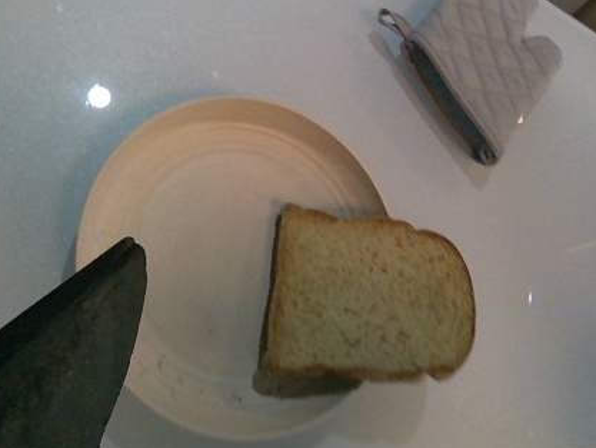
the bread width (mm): 136
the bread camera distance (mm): 367
